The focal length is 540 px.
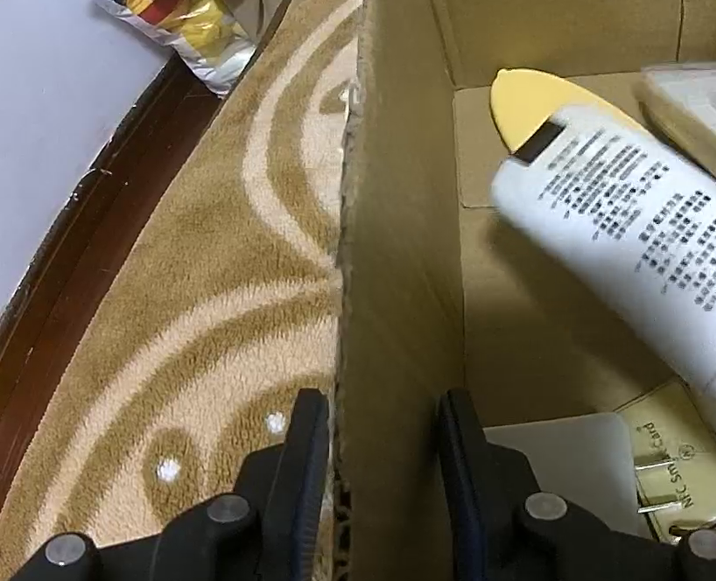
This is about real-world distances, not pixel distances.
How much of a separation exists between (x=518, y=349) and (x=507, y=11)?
0.136 m

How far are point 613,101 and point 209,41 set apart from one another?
2.908ft

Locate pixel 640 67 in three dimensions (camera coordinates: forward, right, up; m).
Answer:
(0.207, 0.128, 0.101)

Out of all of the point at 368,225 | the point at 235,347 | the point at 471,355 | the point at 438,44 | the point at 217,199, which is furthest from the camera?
the point at 217,199

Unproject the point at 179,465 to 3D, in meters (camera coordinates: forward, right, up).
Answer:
(0.209, -0.075, -0.073)

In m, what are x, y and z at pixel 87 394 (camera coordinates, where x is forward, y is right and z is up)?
(0.248, -0.138, -0.054)

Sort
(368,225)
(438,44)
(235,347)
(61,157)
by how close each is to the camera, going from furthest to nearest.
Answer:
1. (61,157)
2. (235,347)
3. (438,44)
4. (368,225)

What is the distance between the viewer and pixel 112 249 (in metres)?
0.971

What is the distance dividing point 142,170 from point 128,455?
0.960m

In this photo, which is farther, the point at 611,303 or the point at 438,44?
the point at 438,44

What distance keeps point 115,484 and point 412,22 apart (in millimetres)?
220

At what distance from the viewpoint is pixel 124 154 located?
1.011 m

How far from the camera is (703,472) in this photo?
5.12 inches

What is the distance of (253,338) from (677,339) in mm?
171

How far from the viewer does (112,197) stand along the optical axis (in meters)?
1.008

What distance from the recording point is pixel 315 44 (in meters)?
0.339

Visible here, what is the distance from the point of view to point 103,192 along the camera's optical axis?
3.243 feet

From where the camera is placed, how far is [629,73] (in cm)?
20.9

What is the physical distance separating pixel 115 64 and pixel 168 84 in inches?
5.62

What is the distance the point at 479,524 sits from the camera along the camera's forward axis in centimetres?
7.4

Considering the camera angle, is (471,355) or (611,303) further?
(471,355)

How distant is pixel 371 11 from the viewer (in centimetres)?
11.3

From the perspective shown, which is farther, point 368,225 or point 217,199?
point 217,199
